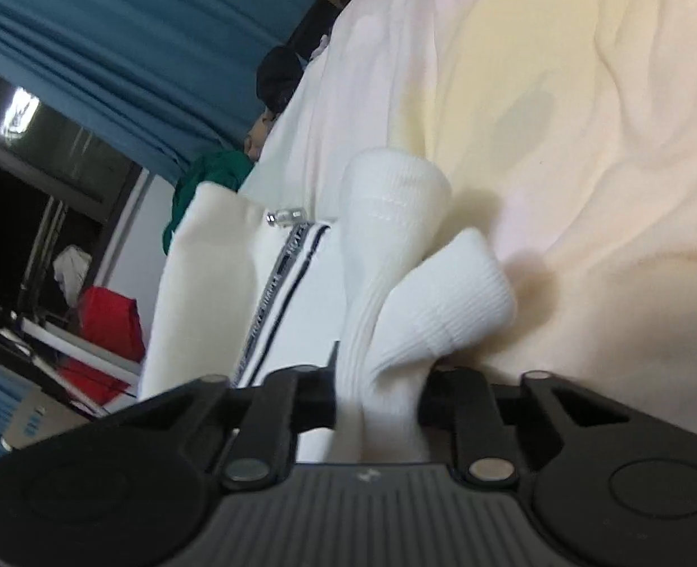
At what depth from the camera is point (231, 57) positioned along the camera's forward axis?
128.5cm

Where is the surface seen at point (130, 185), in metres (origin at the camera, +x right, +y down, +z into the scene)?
(-0.836, -0.360, 1.404)

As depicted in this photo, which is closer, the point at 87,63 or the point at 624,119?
the point at 624,119

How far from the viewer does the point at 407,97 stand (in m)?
0.225

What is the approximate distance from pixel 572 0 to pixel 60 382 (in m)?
1.237

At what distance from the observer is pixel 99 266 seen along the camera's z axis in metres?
1.426

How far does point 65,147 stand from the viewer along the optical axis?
1318mm

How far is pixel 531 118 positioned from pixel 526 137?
10 mm

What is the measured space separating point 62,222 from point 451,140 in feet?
6.167

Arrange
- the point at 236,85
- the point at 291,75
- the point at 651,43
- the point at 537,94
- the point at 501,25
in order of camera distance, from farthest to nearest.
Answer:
the point at 236,85
the point at 291,75
the point at 501,25
the point at 537,94
the point at 651,43

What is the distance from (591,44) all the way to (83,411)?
142.6 centimetres

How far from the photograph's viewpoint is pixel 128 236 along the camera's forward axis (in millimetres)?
1422

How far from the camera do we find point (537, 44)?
0.513 ft

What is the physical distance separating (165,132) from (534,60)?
4.494ft

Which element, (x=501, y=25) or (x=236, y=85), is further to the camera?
(x=236, y=85)

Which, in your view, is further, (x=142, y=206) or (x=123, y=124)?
(x=142, y=206)

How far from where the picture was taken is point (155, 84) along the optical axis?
3.930 ft

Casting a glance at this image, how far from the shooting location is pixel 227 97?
4.323 feet

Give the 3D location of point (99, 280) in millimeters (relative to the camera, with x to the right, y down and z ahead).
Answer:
(-973, 2, 1426)

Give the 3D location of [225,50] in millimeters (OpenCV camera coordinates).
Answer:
(-449, -816, 1270)

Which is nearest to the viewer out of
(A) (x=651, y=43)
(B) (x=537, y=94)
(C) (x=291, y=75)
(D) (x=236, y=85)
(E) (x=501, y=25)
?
(A) (x=651, y=43)

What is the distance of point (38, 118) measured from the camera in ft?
4.028

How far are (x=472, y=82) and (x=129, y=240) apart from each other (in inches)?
60.55
